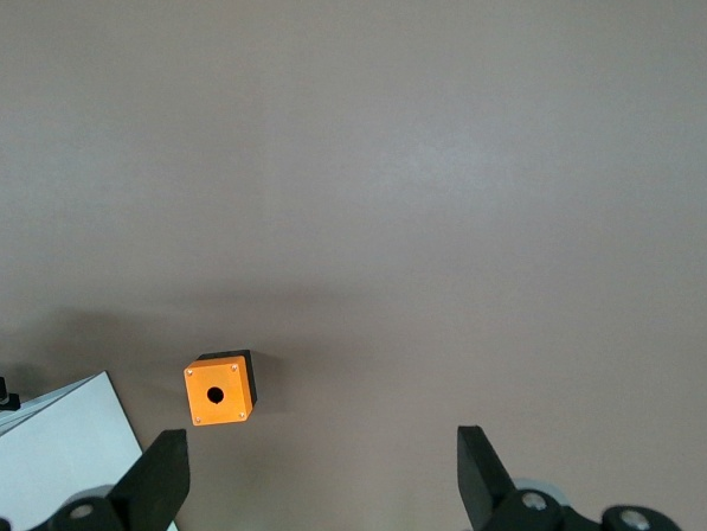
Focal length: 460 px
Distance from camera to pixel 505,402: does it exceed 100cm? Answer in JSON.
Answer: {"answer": false}
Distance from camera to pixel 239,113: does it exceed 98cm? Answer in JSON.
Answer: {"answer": false}
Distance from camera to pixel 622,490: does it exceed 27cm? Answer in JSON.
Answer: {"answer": true}
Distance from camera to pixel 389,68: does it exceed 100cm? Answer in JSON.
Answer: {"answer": false}
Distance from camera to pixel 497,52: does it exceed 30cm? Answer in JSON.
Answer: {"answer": true}
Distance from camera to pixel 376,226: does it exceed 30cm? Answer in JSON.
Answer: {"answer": true}
